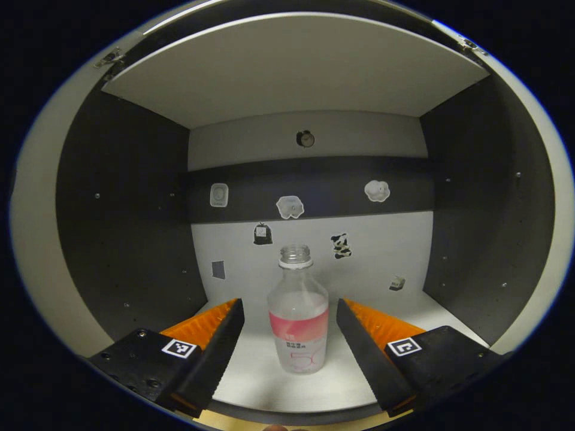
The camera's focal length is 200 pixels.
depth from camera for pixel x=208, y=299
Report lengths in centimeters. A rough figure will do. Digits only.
38
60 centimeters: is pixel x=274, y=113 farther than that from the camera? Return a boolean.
False
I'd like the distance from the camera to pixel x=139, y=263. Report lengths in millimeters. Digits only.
203
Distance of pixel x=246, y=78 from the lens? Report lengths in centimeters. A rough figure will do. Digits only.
19
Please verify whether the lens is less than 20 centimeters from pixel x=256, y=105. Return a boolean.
False
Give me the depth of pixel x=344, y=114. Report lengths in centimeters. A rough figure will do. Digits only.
30
